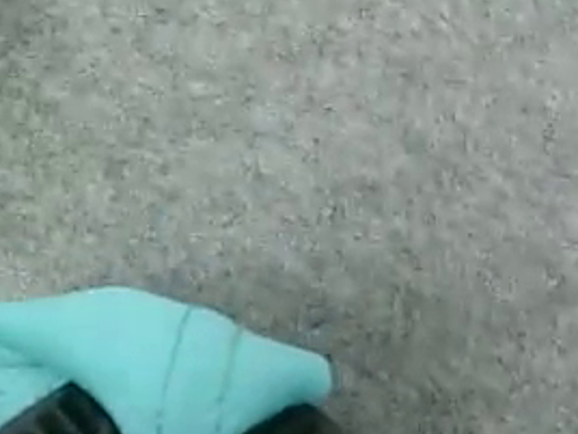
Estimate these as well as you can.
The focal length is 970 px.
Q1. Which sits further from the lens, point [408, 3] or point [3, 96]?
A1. Point [408, 3]

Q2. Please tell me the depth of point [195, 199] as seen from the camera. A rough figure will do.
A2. About 12 inches

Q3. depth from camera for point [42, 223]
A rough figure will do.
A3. About 11 inches

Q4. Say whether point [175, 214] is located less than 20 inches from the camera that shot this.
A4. Yes

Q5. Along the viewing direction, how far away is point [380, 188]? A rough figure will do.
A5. About 12 inches

